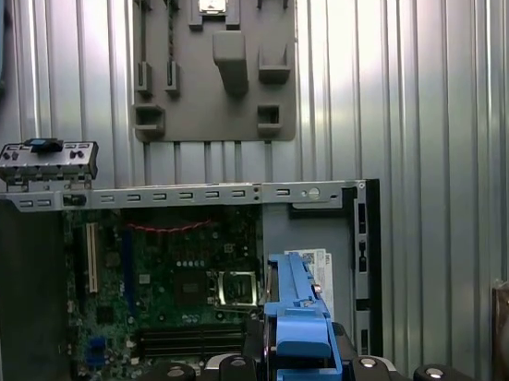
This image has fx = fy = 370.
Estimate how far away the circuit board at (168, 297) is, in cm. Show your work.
True span ≈ 24.1 cm
Edge pixels: (68, 301), (258, 295)
Span in pixels = sqrt((258 - 68)^2 + (301 - 295)^2) = 190 px
Depth = focal length * true span / span in pixels = 370 * 24.1 / 190 = 46.9 cm
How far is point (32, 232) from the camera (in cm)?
38.2
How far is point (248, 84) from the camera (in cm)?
46.8
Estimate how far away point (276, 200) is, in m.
0.309
